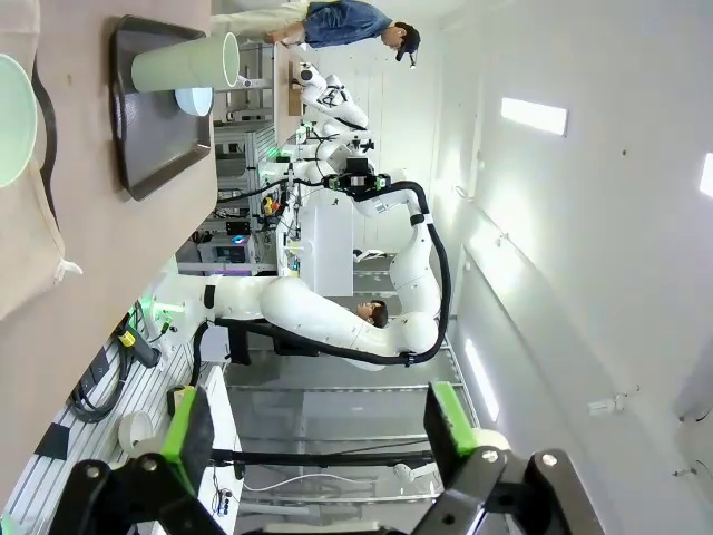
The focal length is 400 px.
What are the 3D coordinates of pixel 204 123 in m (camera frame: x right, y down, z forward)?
(-0.327, -0.348, 0.836)

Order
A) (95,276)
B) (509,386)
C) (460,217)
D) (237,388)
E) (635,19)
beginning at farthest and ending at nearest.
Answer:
(460,217), (237,388), (509,386), (635,19), (95,276)

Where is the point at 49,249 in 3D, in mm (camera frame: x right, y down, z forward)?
(-313, -29, 343)

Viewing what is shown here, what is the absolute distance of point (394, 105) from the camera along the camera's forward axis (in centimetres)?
487.5

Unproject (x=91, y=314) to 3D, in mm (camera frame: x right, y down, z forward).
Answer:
(-343, 52, 465)

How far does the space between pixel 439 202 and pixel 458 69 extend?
175.4 centimetres

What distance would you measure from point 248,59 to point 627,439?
4.39 meters

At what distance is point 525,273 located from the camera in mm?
2836

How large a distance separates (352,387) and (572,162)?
274.5 centimetres

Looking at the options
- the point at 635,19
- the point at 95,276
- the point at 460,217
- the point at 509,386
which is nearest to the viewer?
the point at 95,276

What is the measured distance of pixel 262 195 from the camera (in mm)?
2349

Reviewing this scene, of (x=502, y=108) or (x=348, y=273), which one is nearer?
(x=348, y=273)

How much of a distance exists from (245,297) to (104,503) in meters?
0.88

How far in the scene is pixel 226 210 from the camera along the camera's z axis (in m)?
2.40

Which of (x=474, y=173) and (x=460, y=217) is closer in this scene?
(x=474, y=173)

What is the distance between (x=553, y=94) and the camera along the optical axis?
2.27 m

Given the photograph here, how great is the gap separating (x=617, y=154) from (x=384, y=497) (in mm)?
2752

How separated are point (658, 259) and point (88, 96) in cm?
203.6

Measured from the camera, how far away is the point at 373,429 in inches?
134.96

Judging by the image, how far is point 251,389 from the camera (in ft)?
12.19

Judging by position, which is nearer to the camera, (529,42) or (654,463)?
(654,463)

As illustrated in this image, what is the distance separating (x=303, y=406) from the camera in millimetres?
3606

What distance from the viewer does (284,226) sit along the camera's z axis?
2557 mm
